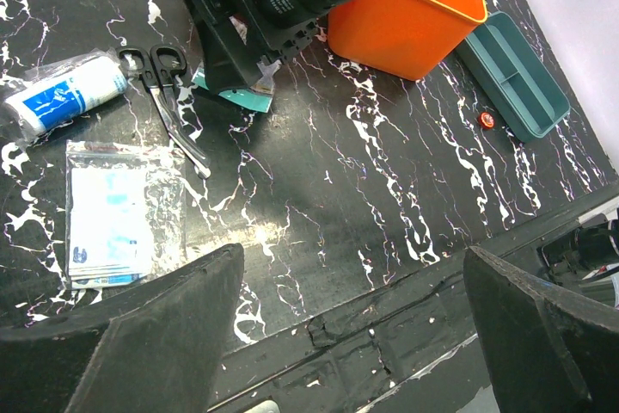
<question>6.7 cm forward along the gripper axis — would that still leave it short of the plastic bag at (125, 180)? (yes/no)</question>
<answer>Yes.</answer>
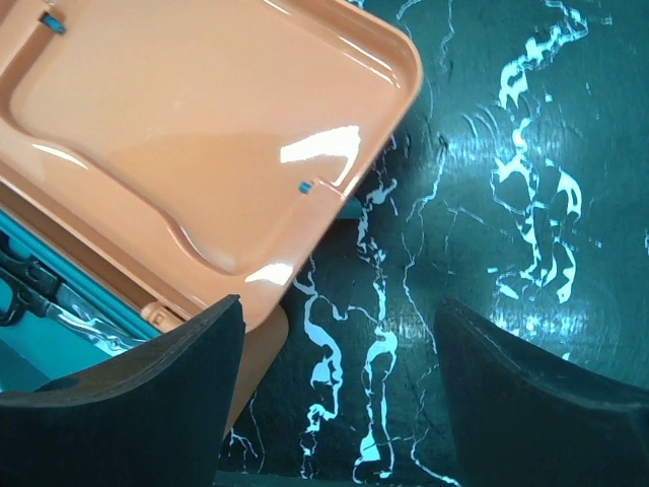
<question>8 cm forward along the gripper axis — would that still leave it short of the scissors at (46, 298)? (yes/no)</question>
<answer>No.</answer>
